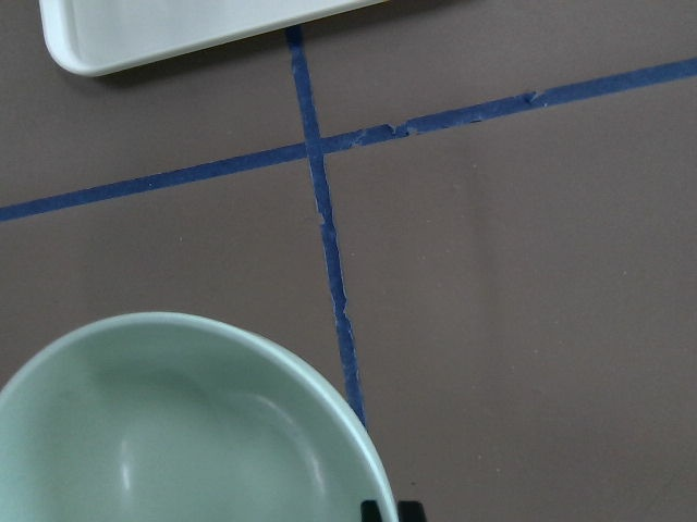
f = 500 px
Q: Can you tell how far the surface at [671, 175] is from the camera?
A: It's about 27.8 centimeters away.
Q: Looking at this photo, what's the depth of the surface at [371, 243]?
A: Estimated at 31.0 centimeters.
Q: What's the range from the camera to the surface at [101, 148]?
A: It's about 34.4 centimeters away.
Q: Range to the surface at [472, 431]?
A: Around 30.1 centimeters.
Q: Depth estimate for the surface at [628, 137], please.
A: Its depth is about 28.2 centimeters.
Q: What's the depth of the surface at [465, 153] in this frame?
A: 29.9 centimeters or so.
